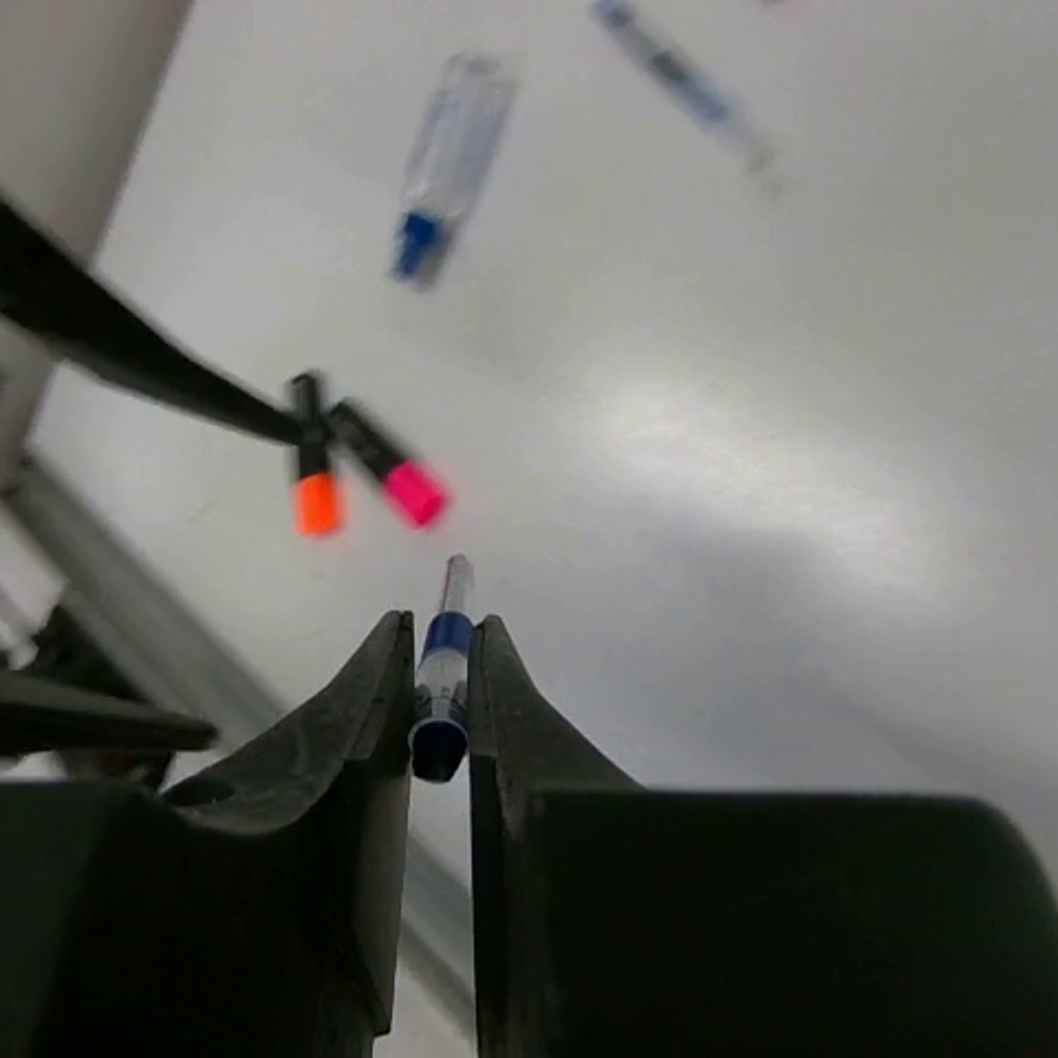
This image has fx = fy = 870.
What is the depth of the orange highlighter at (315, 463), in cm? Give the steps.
Real size ~ 10.5 cm
Edges: (311, 373), (319, 533)
Apparent size = sqrt((319 - 311)**2 + (533 - 373)**2) = 160 px
Distance = focal length * real size / apparent size = 870 * 10.5 / 160 = 57.1 cm
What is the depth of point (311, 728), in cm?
9.4
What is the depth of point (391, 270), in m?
0.54
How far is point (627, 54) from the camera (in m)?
0.46
